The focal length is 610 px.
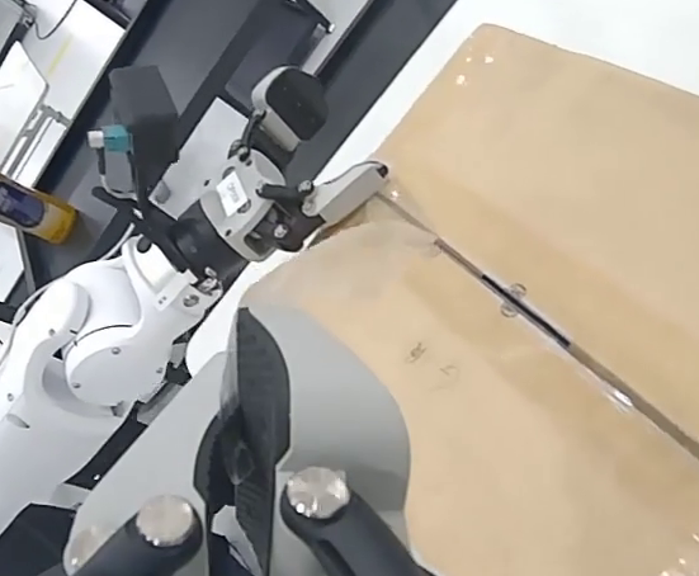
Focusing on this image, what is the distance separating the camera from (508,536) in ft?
0.909

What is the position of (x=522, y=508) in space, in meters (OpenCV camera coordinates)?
(0.076, 0.100, 0.278)

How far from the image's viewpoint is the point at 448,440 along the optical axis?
1.021 feet

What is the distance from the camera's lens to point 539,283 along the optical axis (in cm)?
31.1

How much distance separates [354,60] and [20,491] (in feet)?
3.171

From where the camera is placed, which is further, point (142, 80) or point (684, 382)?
point (142, 80)

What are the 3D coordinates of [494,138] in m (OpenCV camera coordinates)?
(0.081, -0.081, 0.362)

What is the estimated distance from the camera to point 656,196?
293 millimetres

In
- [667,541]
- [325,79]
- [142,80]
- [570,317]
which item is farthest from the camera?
[325,79]

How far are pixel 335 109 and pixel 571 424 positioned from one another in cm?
95.4

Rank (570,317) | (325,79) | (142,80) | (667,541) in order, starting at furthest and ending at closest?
(325,79) → (142,80) → (570,317) → (667,541)

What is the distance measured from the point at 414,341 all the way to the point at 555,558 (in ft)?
0.415

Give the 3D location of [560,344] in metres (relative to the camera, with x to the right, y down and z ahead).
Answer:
(0.096, 0.029, 0.295)

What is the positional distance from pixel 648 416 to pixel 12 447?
0.417 m

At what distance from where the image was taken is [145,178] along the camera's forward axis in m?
0.385

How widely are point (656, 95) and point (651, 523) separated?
19.7 centimetres

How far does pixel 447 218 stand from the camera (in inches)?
14.22

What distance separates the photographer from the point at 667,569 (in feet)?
0.781

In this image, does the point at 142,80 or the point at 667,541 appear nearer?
the point at 667,541

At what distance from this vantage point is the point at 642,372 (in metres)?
0.269

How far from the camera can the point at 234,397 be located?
0.109m

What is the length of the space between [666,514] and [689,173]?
0.147 metres

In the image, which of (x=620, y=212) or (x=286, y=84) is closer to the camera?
(x=620, y=212)
